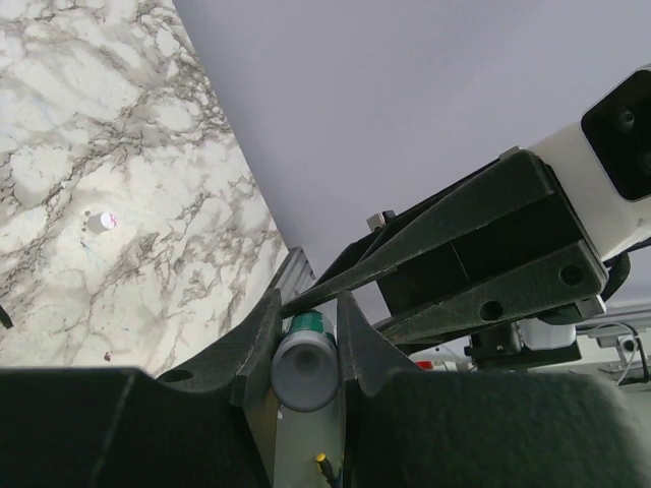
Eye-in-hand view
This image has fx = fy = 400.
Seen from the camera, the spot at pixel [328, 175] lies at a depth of 79 cm.
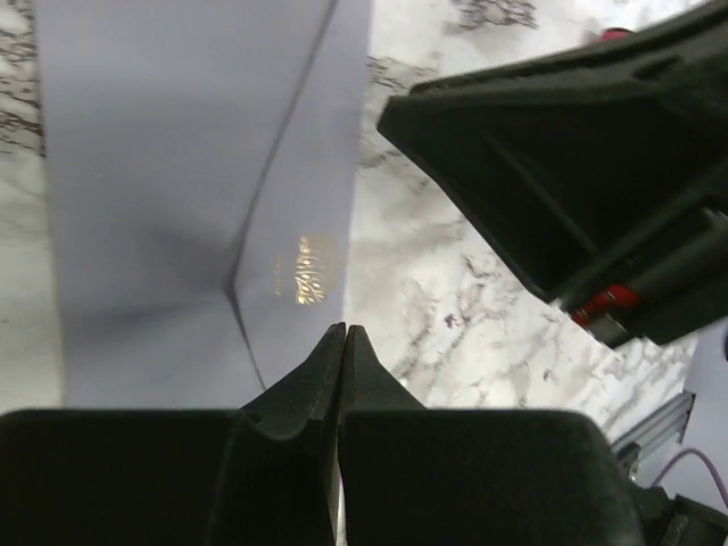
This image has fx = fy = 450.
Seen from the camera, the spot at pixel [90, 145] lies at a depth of 13 cm.
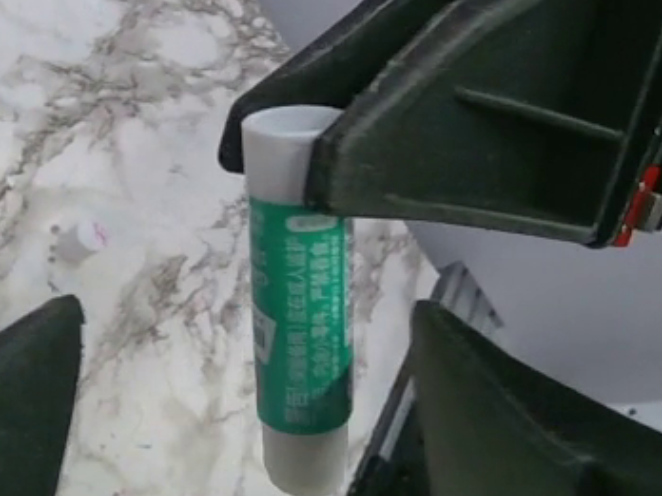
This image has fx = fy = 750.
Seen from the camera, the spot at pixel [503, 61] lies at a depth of 14 cm.
